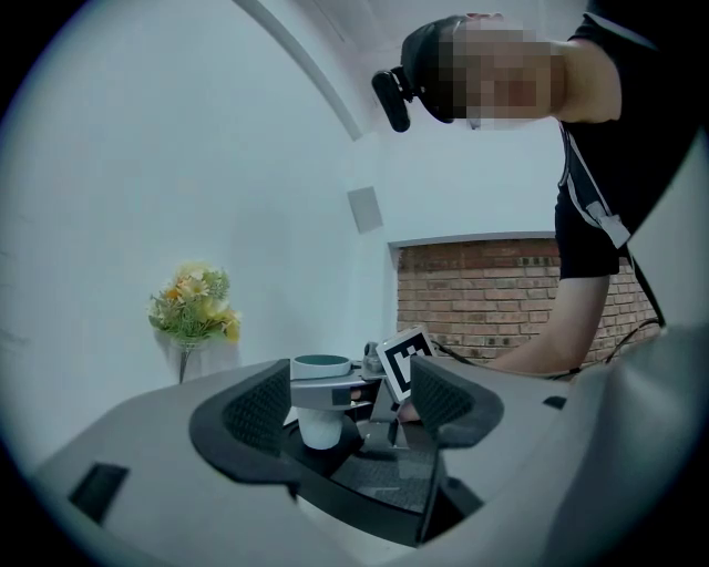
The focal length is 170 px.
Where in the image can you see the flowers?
(194, 306)

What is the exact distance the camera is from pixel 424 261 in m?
0.925

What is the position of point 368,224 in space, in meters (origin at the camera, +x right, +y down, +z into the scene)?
(0.077, -0.313, 0.883)

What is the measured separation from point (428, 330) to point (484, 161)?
1.045 metres

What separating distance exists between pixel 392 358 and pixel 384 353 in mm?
10

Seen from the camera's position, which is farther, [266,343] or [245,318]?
[266,343]

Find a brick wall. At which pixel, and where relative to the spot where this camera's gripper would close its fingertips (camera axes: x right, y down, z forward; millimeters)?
(489, 292), offset (691, 6, 619)

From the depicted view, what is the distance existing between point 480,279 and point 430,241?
337 millimetres

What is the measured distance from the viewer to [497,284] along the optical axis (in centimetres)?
71.3

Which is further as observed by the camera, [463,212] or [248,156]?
[463,212]

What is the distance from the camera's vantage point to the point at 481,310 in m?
0.731

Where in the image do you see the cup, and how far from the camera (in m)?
(320, 426), 0.175 m

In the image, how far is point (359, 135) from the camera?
2.902 feet

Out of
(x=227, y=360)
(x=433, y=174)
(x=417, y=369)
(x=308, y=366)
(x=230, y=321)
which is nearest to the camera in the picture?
(x=417, y=369)

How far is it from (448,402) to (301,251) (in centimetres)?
55.9

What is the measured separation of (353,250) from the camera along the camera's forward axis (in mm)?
867

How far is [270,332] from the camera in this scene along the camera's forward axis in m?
0.425

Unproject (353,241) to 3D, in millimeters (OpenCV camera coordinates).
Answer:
(-1, -210, 871)

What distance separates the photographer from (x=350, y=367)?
0.212 m

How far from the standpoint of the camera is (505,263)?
708mm
